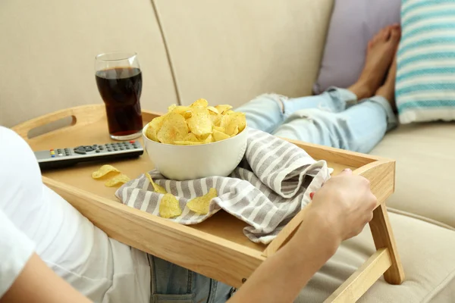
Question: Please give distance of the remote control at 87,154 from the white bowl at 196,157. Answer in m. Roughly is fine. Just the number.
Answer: 0.3

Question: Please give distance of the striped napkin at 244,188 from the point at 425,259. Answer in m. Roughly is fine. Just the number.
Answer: 0.4

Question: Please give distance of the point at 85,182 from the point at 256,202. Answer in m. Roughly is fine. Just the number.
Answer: 0.3

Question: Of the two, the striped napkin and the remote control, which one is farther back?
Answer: remote control

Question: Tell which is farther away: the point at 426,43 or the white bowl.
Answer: point at 426,43

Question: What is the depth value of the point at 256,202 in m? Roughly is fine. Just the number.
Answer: 1.1

